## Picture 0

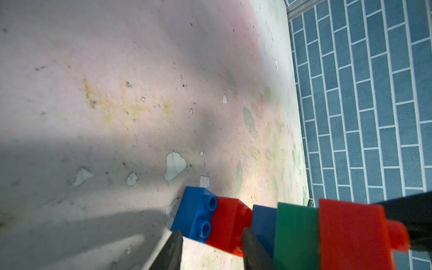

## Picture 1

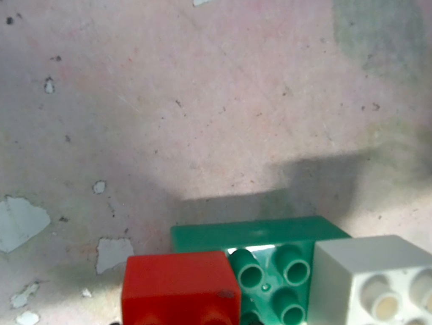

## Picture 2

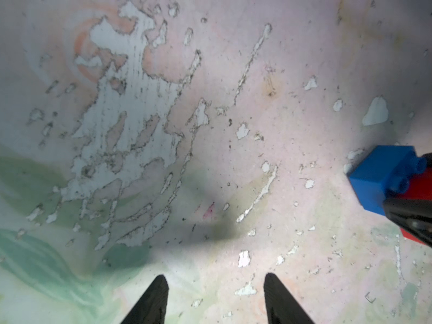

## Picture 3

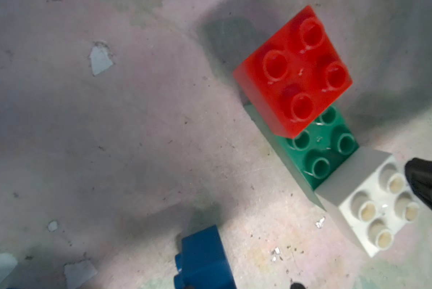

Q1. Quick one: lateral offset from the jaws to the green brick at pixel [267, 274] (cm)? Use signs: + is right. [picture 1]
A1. 2.7

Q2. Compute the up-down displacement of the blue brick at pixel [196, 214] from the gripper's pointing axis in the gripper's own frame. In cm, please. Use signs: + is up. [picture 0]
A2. 0.6

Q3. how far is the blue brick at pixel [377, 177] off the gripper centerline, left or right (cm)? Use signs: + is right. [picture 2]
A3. 9.6

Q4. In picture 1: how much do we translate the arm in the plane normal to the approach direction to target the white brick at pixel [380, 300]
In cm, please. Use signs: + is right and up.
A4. (5.5, 2.0)

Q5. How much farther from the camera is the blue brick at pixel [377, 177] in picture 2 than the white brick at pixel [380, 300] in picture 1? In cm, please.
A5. 2.8

